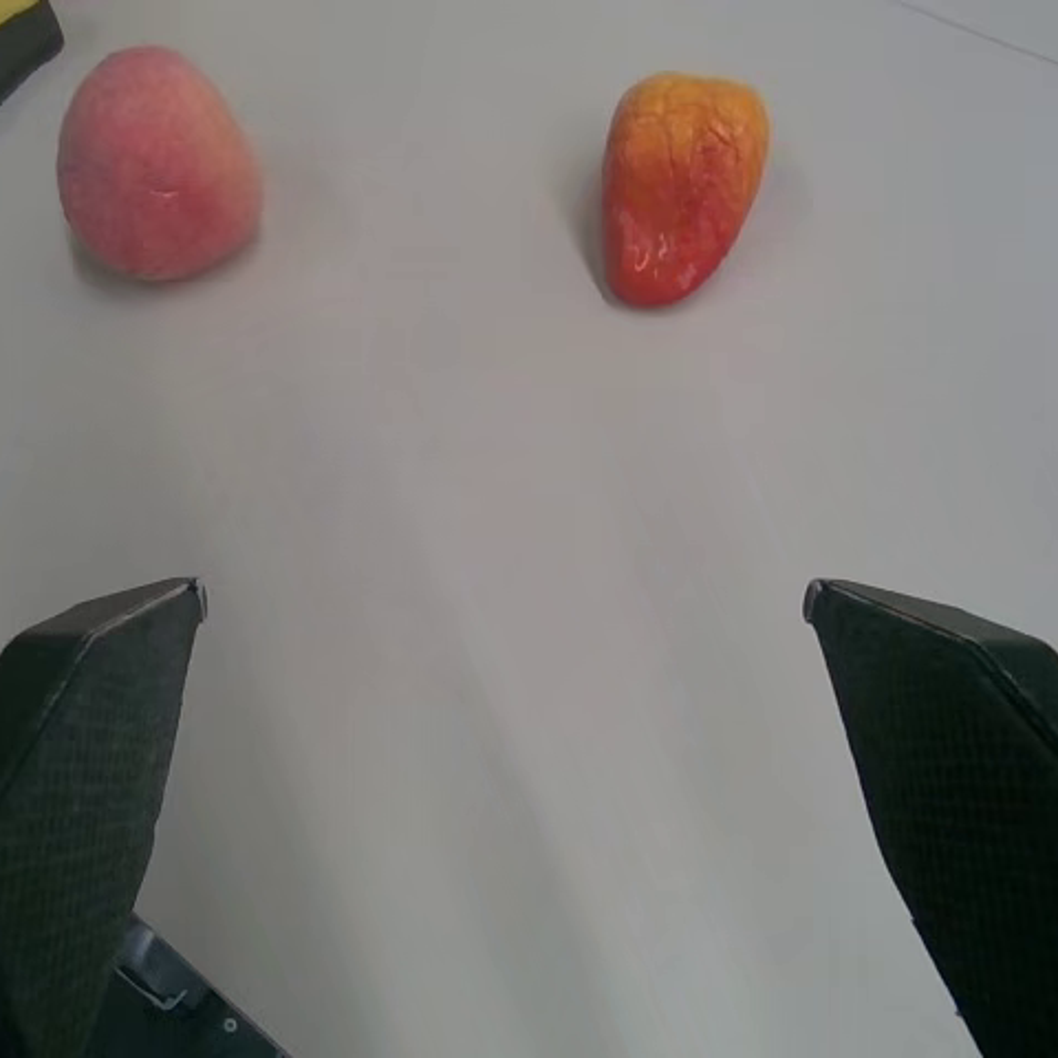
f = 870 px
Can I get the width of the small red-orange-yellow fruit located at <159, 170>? about 6.2 cm
